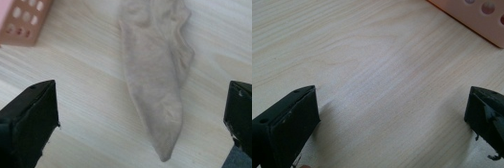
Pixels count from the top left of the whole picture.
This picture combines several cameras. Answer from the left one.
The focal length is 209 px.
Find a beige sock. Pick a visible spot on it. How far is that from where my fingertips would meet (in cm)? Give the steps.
Where the fingertips would meet: pixel (138, 89), depth ≈ 11.2 cm
Beige sock: pixel (156, 64), depth ≈ 21.4 cm
Forward = object depth − fingertip depth = 21.4 − 11.2 = 10.2 cm
Right of the fingertips ≈ 2.6 cm
Down from the fingertips ≈ -2.0 cm
Distance = √(forward² + right² + down²) = √(10.2² + 2.6² + (-2.0)²) = 10.7 cm
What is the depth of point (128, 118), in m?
0.222
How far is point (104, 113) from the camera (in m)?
0.224
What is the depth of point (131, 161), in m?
0.224
